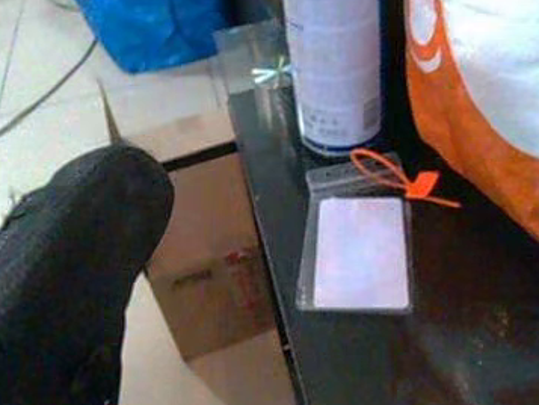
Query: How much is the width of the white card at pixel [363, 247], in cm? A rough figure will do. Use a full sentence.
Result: The real width of the white card at pixel [363, 247] is roughly 5 centimeters.
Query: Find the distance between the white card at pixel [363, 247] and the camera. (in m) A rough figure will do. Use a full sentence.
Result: From where the picture was taken, the white card at pixel [363, 247] is about 0.36 meters away.
